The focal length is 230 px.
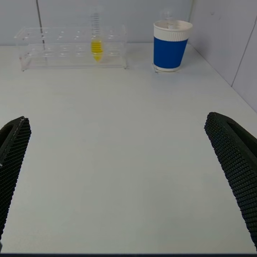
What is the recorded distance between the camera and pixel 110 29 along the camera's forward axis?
644 millimetres

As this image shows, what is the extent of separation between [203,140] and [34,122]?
253mm

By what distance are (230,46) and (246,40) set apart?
48 mm

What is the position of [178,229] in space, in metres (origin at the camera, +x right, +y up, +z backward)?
(0.048, -0.098, -0.230)

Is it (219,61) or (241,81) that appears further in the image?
(219,61)

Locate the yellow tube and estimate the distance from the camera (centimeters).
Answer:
(97, 45), 49.8 centimeters

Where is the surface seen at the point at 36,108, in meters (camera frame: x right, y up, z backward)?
(-0.157, 0.034, -0.381)

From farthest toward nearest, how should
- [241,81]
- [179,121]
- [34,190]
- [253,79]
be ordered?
1. [241,81]
2. [253,79]
3. [179,121]
4. [34,190]

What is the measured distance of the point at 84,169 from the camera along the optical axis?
28.1 cm

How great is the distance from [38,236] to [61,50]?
17.12 inches

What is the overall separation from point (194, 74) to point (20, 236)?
1.465ft

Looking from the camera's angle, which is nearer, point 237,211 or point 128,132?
point 237,211

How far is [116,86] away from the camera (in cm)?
45.7

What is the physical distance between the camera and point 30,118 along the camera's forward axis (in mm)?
357

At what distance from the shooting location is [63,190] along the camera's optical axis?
0.836ft

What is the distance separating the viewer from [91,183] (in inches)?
10.48

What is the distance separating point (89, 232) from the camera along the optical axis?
219 millimetres

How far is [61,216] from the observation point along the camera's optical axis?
9.05 inches
